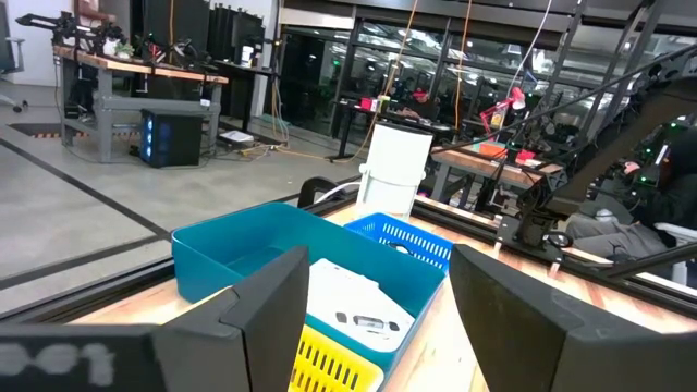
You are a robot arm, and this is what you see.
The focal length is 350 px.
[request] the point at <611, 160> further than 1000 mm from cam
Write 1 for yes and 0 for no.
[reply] 0
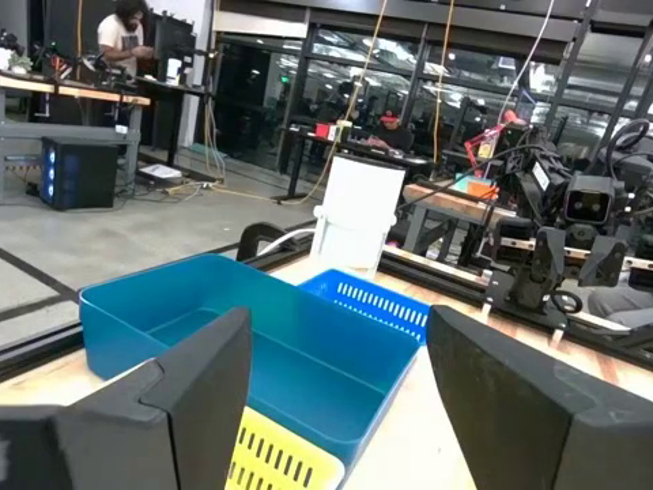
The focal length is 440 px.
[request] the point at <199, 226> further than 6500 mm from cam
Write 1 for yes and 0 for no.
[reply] 0
